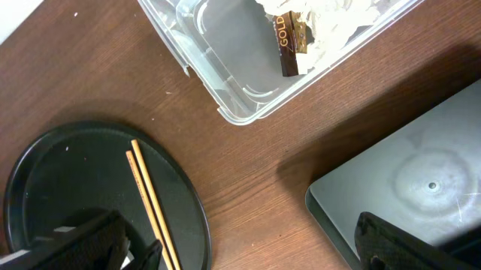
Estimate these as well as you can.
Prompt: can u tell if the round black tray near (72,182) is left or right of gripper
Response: left

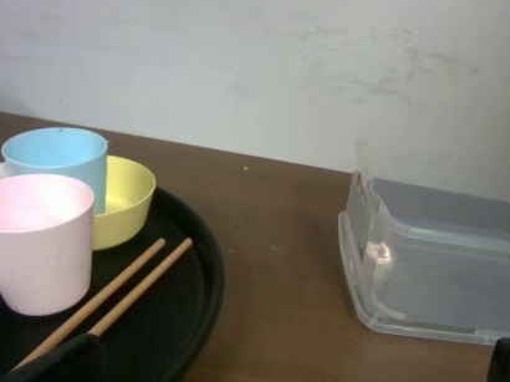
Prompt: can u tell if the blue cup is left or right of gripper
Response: left

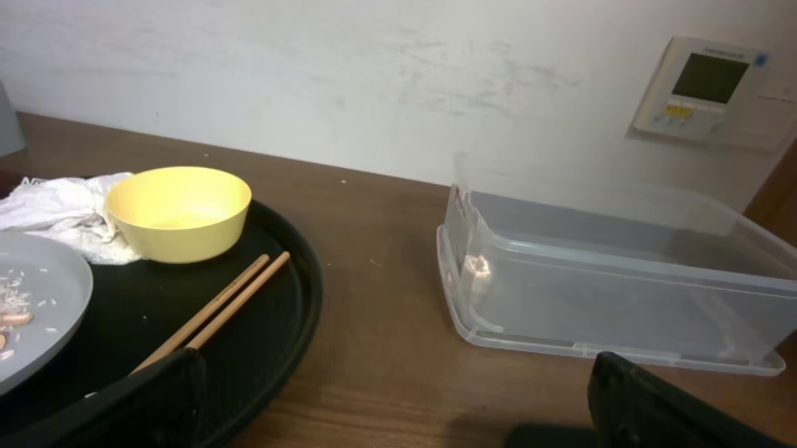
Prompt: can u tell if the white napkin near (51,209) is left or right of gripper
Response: left

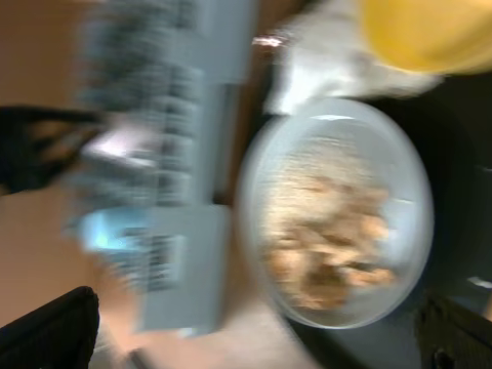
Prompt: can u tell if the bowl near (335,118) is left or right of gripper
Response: right

